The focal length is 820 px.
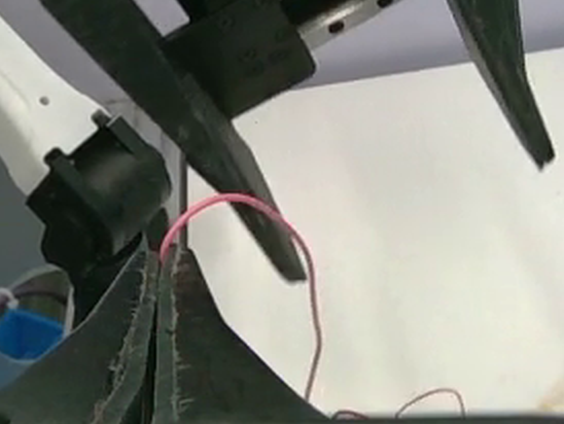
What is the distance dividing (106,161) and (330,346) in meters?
0.198

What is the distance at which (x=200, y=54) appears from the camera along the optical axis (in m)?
0.284

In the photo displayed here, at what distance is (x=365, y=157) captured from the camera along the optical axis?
716 mm

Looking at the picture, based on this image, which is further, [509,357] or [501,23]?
[509,357]

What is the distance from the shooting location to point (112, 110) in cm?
81.1

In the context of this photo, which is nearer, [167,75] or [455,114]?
[167,75]

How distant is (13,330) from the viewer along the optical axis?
59.7cm

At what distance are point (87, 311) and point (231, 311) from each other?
0.105 m

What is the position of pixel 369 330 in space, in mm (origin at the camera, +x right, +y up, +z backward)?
(58, -80, -573)

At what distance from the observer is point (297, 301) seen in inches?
23.58

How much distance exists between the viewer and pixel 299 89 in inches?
32.80

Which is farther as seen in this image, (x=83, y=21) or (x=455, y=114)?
(x=455, y=114)

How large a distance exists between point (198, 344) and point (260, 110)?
2.311ft

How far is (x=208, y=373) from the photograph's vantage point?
0.088 meters

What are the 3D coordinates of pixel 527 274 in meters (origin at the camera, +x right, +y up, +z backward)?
(0.171, -0.043, -0.596)

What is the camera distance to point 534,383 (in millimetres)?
528

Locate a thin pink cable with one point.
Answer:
[229, 198]

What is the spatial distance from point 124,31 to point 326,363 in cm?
35.6
